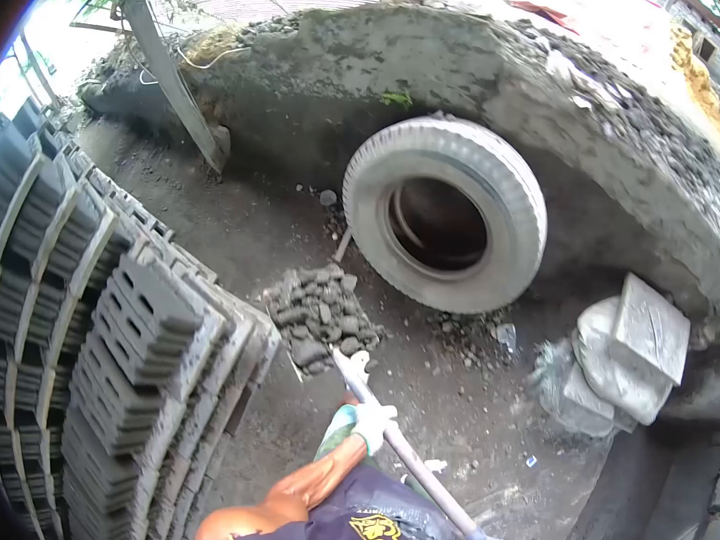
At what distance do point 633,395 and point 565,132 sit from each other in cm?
101.2

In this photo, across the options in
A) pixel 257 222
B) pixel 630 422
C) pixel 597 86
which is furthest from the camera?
pixel 257 222

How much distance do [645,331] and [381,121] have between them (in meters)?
1.277

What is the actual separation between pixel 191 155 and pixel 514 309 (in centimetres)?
209.9

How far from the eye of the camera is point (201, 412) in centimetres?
80.9

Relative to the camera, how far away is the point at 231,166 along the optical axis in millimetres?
1541

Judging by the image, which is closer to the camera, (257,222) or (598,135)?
(598,135)

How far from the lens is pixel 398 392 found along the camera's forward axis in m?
1.173

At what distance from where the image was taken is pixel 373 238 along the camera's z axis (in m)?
1.142

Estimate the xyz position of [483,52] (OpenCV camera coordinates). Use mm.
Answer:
(328, -634, 605)

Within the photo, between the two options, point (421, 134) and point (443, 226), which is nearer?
point (421, 134)

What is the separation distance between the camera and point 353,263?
4.423 ft

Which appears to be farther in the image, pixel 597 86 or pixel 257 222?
pixel 257 222

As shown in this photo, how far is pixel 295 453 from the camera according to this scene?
111.5 centimetres

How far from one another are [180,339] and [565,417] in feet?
5.010

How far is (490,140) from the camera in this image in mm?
708

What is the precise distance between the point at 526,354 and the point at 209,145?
1959mm

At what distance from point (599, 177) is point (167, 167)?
2.387m

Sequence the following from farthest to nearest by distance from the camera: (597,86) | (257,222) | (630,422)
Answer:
(257,222)
(630,422)
(597,86)

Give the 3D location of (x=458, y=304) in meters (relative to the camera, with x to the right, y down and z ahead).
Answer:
(0.391, 0.137, 1.108)

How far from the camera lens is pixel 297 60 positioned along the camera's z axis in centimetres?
90.5

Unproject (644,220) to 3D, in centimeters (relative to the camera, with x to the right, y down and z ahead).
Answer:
(101.0, -19.4, 65.5)

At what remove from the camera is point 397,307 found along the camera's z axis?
1273 mm
